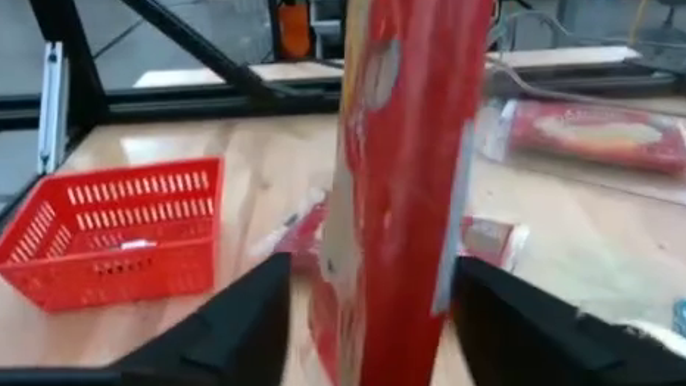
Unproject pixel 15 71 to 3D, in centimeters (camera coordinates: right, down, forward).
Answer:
(-214.5, -79.5, 299.9)

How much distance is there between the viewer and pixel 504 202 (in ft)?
1.383

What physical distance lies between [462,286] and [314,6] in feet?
7.569

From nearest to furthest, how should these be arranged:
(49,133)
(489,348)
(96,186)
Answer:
(489,348) < (96,186) < (49,133)

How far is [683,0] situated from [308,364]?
2.966 meters

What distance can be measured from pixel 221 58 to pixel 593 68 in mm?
467

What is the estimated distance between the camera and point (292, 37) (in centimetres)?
244.0

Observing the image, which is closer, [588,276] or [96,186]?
[588,276]

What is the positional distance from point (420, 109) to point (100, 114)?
60.7 centimetres

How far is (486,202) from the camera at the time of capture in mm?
423

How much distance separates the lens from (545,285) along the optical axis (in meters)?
0.340

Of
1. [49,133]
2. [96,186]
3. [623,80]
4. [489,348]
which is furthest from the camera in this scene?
[623,80]

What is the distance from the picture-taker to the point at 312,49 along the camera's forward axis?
238.9 cm

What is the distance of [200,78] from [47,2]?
0.722 feet

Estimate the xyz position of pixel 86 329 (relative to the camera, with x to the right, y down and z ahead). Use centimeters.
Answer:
(-17.9, 9.5, 32.3)

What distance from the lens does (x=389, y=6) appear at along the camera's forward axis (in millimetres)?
74

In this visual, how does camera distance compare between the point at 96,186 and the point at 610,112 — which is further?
the point at 610,112

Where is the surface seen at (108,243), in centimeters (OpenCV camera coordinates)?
(-19.9, 4.3, 39.4)

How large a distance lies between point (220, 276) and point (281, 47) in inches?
90.11

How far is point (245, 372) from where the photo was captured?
6.9 cm

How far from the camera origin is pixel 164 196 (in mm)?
402

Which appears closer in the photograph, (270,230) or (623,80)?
(270,230)

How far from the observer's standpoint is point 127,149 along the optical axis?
1.748 feet
